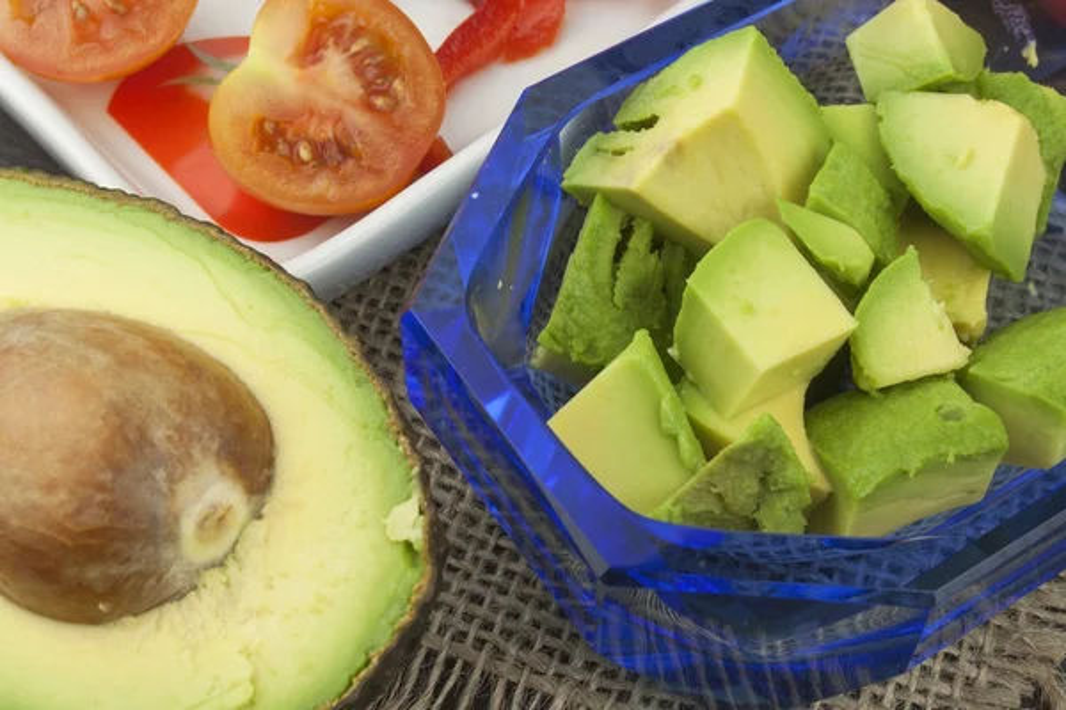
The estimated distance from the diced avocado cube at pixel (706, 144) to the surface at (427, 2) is 7.7 cm.
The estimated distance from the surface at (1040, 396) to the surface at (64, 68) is 13.7 cm.
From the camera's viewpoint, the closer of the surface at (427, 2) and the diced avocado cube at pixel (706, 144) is the diced avocado cube at pixel (706, 144).
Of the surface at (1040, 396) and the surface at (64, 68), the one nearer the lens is the surface at (1040, 396).
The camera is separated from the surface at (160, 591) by 20.6 cm.
